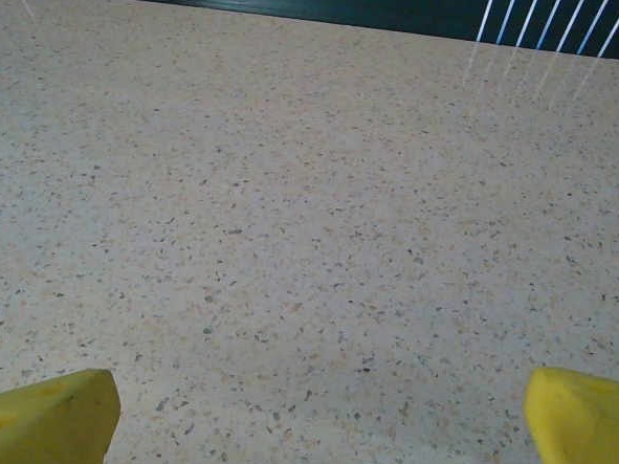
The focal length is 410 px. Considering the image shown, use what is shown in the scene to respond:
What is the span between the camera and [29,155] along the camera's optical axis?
0.881 ft

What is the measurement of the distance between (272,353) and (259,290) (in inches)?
1.34

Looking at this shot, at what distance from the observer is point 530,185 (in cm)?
25.8

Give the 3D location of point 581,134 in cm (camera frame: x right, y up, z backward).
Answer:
(19.8, 7.1, -29.4)

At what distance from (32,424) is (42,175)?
23.2cm

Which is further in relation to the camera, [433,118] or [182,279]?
[433,118]

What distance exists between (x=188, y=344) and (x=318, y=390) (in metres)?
0.063

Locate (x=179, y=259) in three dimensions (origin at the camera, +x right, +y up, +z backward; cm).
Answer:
(-6.8, -1.4, -21.6)

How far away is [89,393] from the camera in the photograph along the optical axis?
0.085m

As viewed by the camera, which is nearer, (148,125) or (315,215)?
(315,215)

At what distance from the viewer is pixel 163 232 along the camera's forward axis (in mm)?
228

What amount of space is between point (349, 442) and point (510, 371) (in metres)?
0.079

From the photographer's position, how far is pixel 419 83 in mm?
335

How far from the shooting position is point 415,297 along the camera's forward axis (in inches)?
7.99

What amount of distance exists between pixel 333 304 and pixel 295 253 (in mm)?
36

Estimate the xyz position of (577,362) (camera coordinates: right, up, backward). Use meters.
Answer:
(0.122, -0.059, -0.182)

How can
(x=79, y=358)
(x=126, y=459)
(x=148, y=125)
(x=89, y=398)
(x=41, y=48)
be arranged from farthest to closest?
(x=41, y=48) → (x=148, y=125) → (x=79, y=358) → (x=126, y=459) → (x=89, y=398)

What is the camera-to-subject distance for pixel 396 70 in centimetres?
34.8

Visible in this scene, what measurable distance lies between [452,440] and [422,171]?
0.529ft

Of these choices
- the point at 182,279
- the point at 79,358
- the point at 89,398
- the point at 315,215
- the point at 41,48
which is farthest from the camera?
the point at 41,48

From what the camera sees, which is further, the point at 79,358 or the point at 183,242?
the point at 183,242

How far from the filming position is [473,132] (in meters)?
0.294

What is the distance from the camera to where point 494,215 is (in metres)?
0.240
